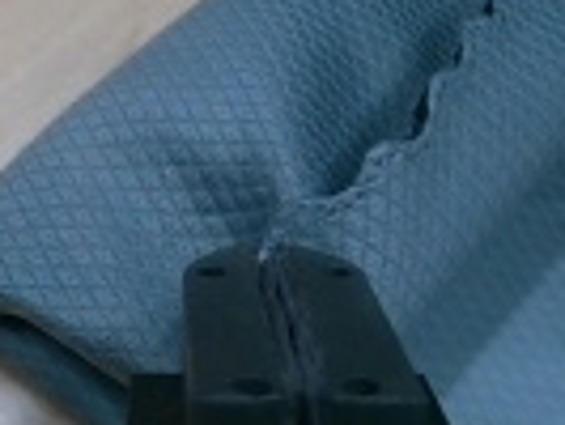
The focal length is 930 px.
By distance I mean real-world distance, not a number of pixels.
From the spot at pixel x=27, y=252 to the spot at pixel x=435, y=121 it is 5.2cm.
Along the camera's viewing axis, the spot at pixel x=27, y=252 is 10.9cm out.
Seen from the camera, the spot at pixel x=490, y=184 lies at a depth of 12.1cm.
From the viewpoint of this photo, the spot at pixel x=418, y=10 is 16.4cm away.
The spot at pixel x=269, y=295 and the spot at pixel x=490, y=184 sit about 3.8cm from each other.
